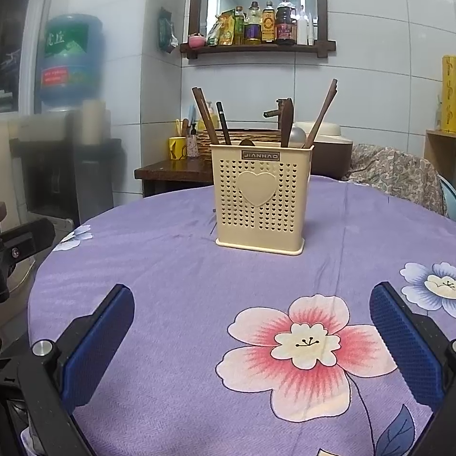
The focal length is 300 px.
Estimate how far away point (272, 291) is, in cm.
33.2
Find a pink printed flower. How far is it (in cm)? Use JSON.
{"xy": [300, 356], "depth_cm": 23.2}
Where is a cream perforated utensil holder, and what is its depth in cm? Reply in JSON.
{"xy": [260, 184], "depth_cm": 40.4}
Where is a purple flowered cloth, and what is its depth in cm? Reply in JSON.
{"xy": [252, 390], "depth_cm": 19.5}
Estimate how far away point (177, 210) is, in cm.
60.1
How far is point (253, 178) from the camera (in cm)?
40.3
